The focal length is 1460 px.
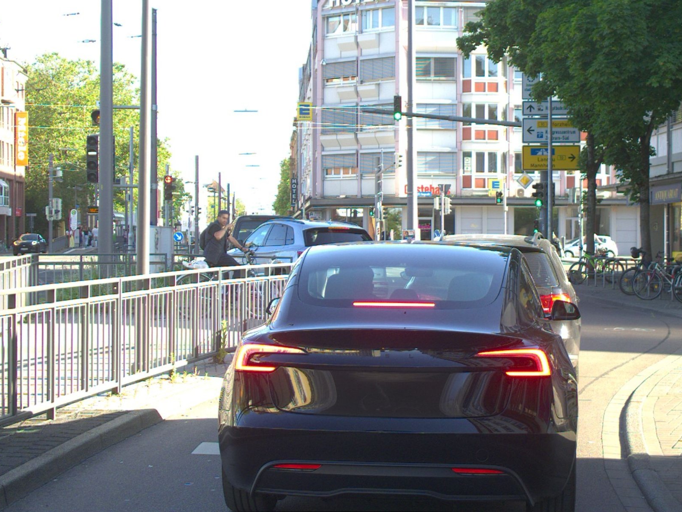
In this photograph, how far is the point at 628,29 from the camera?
2729cm

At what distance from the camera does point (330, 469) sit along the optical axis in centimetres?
679

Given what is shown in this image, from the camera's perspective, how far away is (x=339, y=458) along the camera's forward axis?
6.84 metres

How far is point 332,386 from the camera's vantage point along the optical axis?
272 inches

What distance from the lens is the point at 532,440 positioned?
6.84m

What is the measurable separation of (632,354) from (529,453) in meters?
11.3

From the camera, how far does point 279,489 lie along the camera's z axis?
22.5ft

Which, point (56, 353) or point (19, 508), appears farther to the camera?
point (56, 353)

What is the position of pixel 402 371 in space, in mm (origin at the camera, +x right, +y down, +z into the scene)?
(289, 540, 6861)

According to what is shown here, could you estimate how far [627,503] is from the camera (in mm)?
8460

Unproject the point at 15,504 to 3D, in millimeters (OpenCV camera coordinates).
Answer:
(-1737, 1314, 7792)

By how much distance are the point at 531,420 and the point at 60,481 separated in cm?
310

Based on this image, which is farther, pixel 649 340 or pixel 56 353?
pixel 649 340

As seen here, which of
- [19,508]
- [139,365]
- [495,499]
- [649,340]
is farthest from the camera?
[649,340]

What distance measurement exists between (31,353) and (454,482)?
4013mm

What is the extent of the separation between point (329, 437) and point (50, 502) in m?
2.08

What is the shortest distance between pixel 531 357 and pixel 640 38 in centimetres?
2154

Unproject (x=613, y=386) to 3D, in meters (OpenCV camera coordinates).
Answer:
(2.64, 1.26, 14.20)

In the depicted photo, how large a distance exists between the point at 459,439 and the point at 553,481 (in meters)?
0.49

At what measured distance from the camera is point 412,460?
680cm

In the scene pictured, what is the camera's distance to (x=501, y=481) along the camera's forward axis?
6.79 m

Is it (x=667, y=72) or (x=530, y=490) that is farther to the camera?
(x=667, y=72)

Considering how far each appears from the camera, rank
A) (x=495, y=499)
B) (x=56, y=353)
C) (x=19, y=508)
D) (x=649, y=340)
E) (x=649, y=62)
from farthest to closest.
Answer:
(x=649, y=62), (x=649, y=340), (x=56, y=353), (x=19, y=508), (x=495, y=499)
